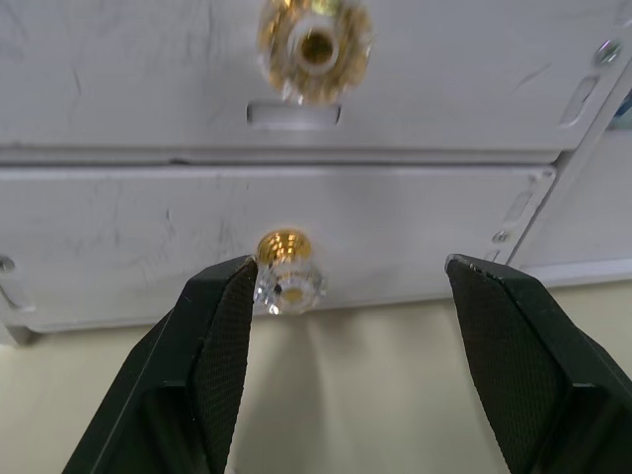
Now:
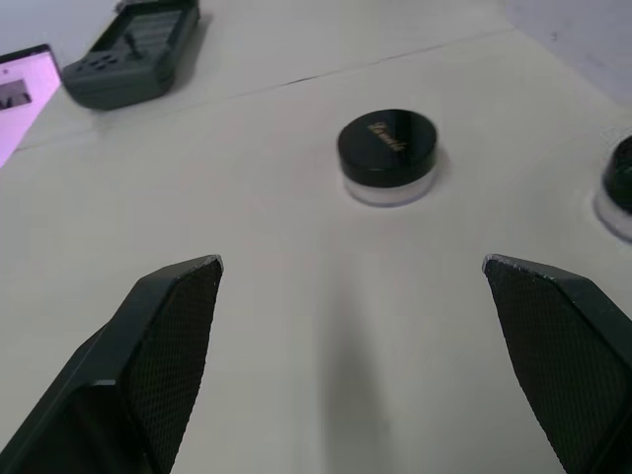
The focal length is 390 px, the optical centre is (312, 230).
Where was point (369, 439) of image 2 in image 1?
out of view
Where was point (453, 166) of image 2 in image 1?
out of view
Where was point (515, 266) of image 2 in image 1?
on the gripper
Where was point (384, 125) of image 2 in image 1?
out of view
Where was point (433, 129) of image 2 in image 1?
out of view
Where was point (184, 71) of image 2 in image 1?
out of view
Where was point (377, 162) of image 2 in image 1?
out of view
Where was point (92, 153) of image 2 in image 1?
out of view
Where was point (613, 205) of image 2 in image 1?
out of view
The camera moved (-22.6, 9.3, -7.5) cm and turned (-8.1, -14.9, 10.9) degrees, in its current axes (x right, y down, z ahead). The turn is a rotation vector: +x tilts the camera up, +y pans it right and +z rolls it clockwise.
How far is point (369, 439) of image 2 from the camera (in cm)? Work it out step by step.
Same point in image 1: out of view, so can't triangulate
Depth by eye: about 12.4 cm
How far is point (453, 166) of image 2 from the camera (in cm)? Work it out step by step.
Same point in image 1: out of view, so can't triangulate
Depth by eye: about 20.4 cm
